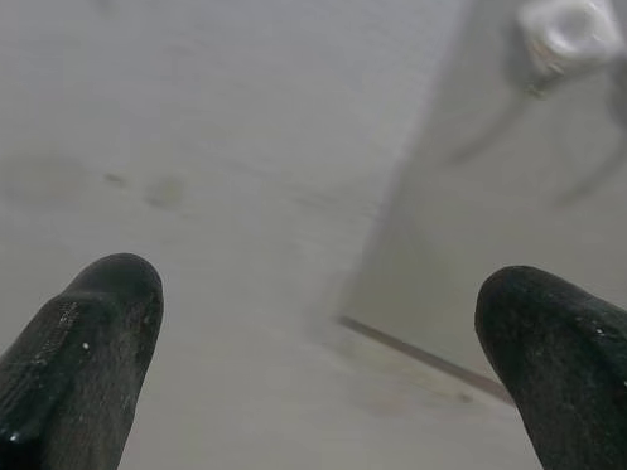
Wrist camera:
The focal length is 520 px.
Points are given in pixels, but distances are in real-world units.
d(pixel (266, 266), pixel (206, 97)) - 0.119 m
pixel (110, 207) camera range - 0.365 m
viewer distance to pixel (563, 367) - 0.077 m
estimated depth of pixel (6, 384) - 0.059 m
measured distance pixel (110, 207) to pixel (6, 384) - 0.328 m
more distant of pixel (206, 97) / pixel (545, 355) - pixel (206, 97)
